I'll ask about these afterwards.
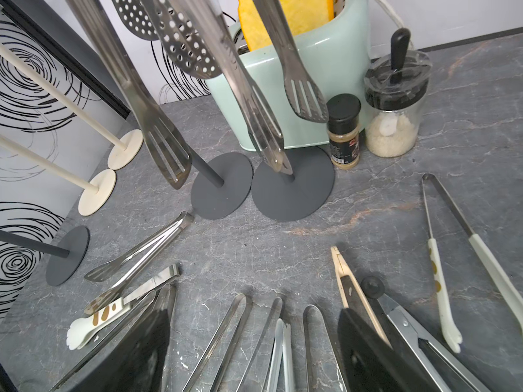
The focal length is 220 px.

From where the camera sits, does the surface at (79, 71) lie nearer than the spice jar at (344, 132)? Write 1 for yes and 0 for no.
0
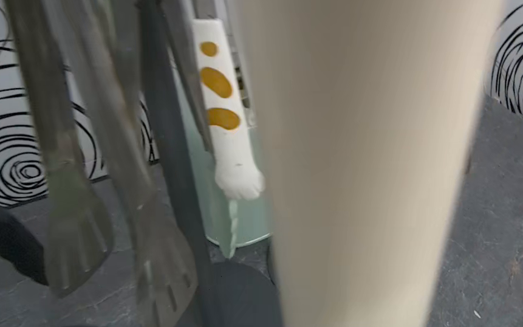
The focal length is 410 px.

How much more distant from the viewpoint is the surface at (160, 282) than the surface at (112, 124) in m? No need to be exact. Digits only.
0.05
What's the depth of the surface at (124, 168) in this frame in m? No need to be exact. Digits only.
0.20
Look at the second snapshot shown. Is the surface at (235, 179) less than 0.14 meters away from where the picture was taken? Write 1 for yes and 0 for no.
0
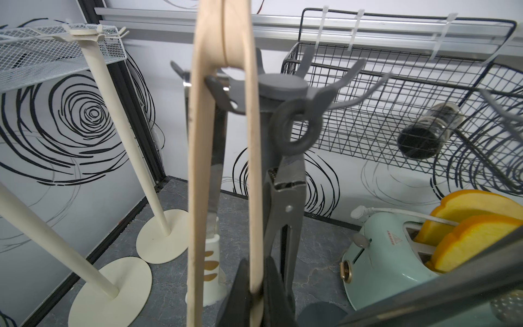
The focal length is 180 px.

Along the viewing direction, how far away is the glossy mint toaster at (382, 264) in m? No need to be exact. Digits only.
0.28
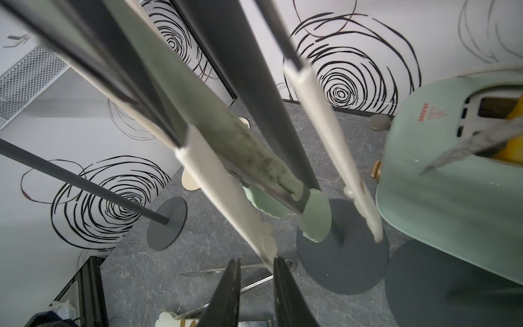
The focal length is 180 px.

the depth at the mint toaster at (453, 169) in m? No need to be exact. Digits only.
0.16
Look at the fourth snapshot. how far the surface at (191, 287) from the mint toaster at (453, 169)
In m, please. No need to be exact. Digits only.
0.45
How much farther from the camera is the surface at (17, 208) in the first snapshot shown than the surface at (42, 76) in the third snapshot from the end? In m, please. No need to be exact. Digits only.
0.39
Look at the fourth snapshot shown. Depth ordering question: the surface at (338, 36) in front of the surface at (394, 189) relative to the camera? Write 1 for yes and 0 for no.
0
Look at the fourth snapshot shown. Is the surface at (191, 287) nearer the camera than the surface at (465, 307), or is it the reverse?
surface at (465, 307)
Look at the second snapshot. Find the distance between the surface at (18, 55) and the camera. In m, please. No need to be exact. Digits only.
0.19
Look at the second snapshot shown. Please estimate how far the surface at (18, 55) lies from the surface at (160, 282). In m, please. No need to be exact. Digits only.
0.12
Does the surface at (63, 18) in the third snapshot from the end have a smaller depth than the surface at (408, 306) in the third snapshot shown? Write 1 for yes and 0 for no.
0
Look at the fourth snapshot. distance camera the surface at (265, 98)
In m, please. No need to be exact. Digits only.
0.09
